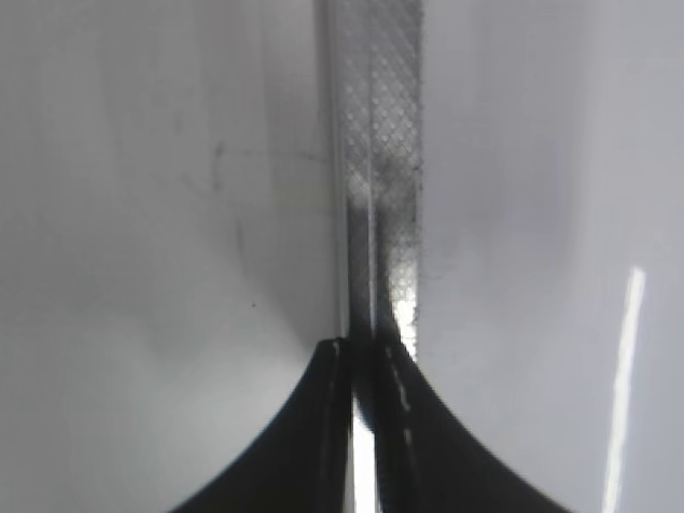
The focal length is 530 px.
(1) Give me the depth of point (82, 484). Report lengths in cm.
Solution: 13.0
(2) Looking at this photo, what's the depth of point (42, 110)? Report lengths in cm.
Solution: 10.3
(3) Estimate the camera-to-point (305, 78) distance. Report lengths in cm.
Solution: 10.8
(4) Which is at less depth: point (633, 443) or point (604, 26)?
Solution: point (604, 26)
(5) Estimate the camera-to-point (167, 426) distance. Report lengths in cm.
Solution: 12.8
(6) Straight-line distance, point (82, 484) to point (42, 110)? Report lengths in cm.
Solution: 8.7
